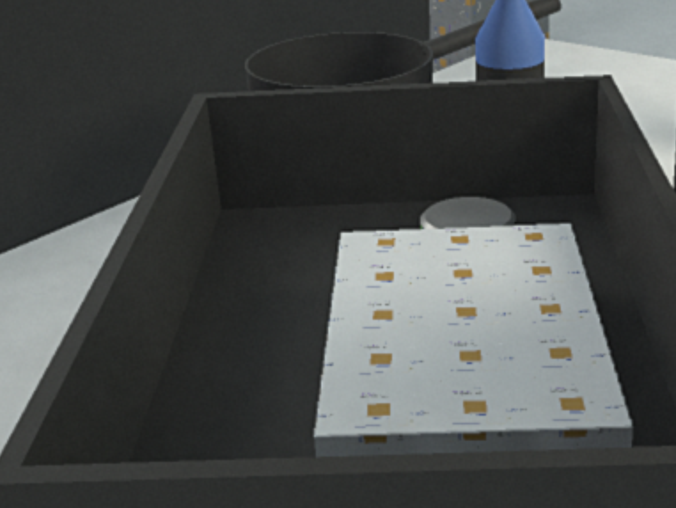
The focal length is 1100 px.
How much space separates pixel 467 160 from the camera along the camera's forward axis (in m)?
1.075

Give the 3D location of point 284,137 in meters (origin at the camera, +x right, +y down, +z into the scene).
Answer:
(-0.052, -0.113, 1.076)

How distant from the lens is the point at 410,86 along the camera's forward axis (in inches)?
41.43

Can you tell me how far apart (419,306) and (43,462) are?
1.006ft

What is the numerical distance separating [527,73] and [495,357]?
1.446 ft

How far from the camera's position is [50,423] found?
596mm

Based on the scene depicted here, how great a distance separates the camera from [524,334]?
0.744m

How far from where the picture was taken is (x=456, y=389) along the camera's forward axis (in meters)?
0.691

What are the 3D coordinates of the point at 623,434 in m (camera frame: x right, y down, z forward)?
(0.169, 0.107, 0.645)

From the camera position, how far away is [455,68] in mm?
1498

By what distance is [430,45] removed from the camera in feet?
3.930

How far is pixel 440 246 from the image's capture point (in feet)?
2.875

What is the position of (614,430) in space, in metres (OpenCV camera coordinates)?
(0.164, 0.104, 0.644)

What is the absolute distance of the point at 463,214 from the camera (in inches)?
38.54
